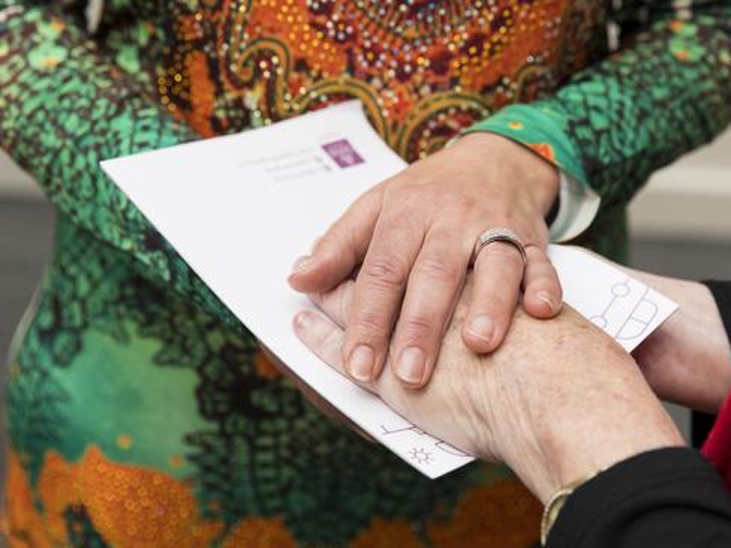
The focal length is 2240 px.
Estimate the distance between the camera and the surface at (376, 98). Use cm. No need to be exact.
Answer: 102 centimetres
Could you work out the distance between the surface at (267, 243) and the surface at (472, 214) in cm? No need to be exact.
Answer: 9 centimetres
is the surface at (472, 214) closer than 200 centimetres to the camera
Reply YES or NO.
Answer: YES
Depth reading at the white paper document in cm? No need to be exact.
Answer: 96 centimetres
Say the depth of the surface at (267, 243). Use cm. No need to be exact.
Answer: 95 centimetres
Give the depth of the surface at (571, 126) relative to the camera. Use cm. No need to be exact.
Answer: 100 centimetres
